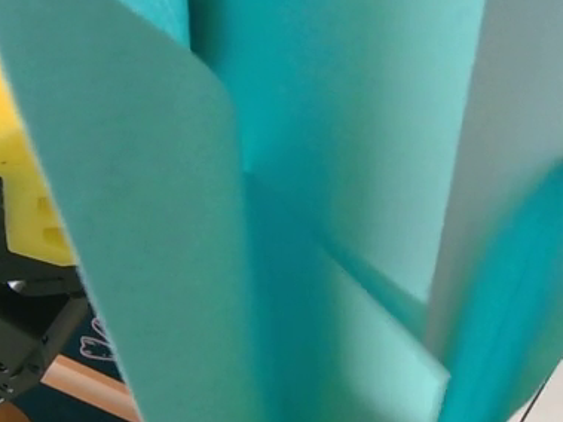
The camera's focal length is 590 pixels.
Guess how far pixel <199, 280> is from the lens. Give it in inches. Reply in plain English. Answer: Maybe 2.1 inches.
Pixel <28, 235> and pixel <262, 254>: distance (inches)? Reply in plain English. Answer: Approximately 2.3 inches.
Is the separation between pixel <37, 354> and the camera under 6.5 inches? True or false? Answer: False
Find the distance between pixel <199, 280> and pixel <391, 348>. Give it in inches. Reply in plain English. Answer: About 0.8 inches.
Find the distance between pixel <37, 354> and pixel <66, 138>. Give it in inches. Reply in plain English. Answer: I get 8.8 inches.
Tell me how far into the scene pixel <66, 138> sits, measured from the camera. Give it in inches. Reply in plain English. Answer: Depth: 1.7 inches.
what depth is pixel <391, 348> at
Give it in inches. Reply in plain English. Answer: About 2.3 inches.
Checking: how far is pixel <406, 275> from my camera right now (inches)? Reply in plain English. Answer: Estimated at 2.3 inches.
